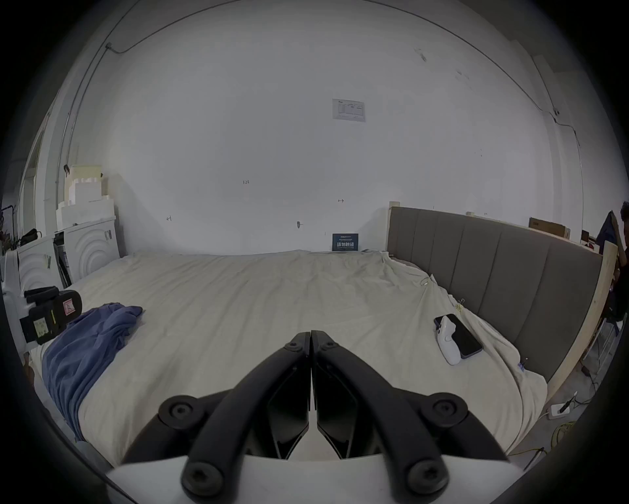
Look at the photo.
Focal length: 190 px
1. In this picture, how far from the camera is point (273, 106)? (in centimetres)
95.1 centimetres
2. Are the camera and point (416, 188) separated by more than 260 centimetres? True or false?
false
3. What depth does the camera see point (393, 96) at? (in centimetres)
96.0 centimetres
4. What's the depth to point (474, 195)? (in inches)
46.9 inches
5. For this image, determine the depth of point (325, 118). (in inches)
39.4 inches
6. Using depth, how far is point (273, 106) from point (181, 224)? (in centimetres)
102.5 centimetres
